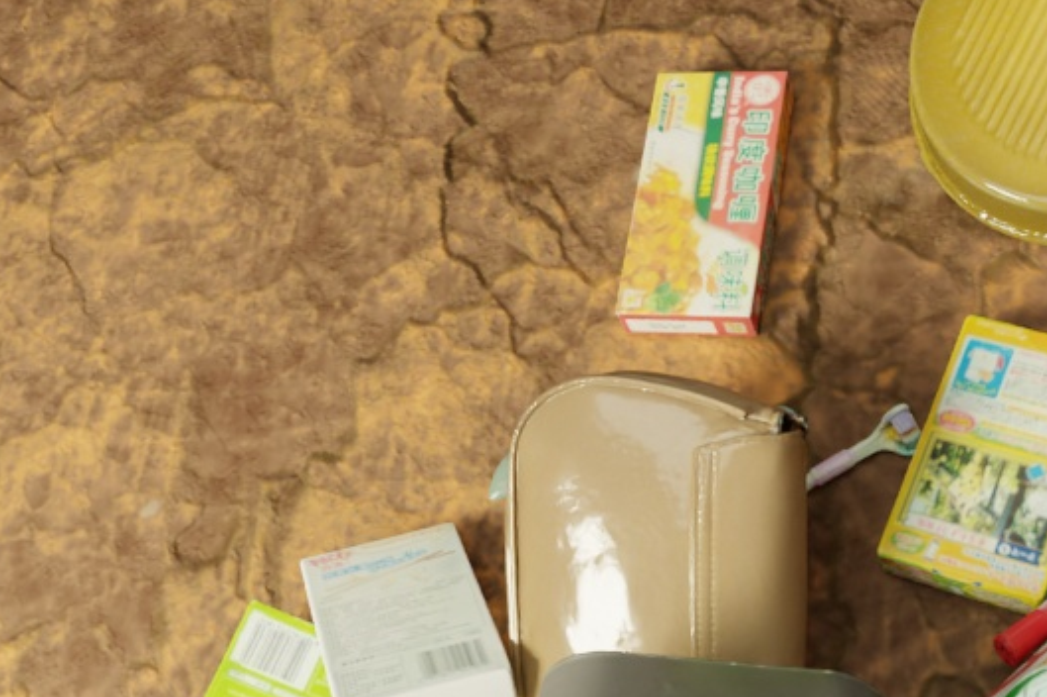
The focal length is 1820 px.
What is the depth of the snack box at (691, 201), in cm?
101.3
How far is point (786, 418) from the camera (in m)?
0.966
